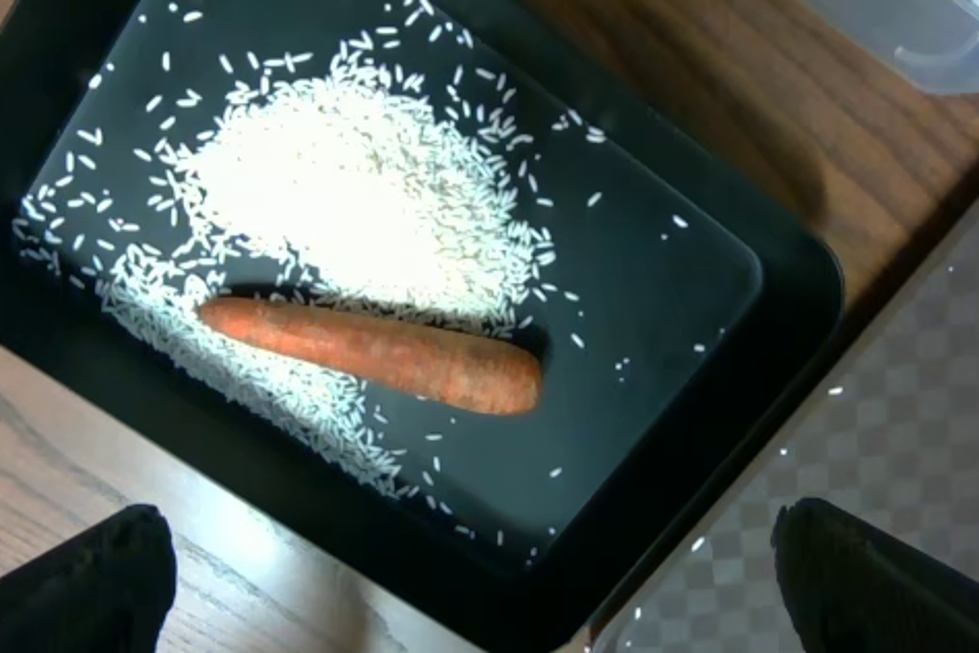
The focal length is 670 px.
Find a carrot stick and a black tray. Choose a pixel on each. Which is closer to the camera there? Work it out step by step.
Carrot stick: pixel (471, 372), depth ≈ 24.1 cm
Black tray: pixel (651, 430), depth ≈ 26.8 cm
Depths: 24.1 < 26.8
Closer to the camera: carrot stick
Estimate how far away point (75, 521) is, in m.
0.278
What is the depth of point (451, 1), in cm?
23.2
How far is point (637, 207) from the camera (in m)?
0.252
